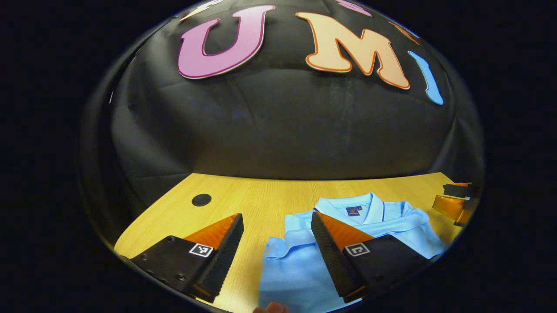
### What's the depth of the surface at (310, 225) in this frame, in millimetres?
221 millimetres.

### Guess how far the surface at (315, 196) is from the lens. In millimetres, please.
314 millimetres.

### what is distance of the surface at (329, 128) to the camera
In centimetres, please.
30.3 centimetres.

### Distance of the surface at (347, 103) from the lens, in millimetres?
271 millimetres.

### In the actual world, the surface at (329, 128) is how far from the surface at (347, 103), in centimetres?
8.3 centimetres.

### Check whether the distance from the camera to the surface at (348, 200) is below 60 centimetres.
Yep.

